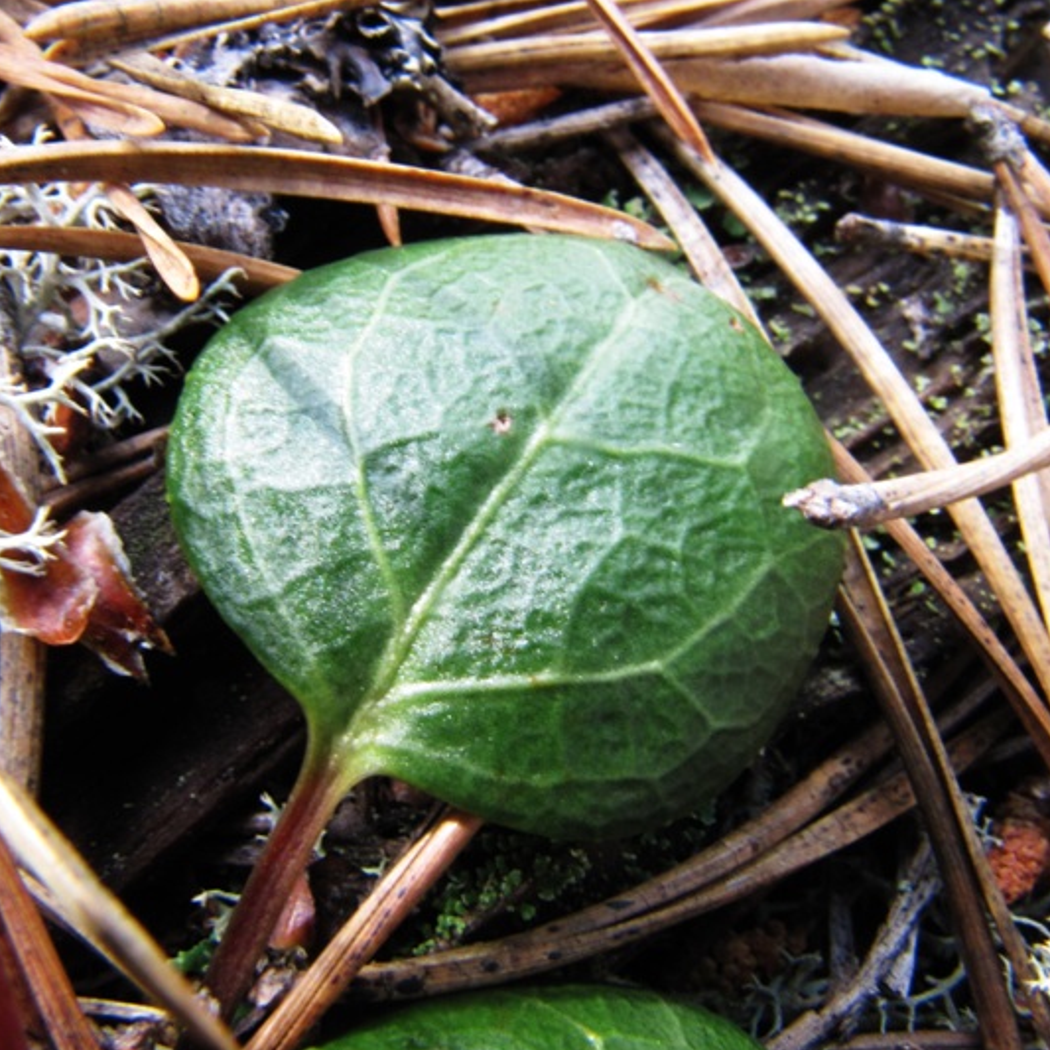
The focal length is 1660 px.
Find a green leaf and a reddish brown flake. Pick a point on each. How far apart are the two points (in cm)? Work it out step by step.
Green leaf: pixel (513, 526), depth ≈ 6.3 cm
Reddish brown flake: pixel (83, 597), depth ≈ 6.5 cm
Offset across the image ≈ 1.7 cm
Depth offset = 6.5 - 6.3 = 0.2 cm
Distance = √(offset across the image² + depth offset²) = √(1.7² + 0.2²) = 1.7 cm
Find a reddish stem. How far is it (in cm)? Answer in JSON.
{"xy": [274, 881], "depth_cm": 6.2}
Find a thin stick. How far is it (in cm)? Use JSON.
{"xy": [345, 954], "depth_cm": 6.3}
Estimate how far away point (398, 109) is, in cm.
7.7
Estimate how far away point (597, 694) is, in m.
0.062
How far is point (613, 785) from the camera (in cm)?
6.3
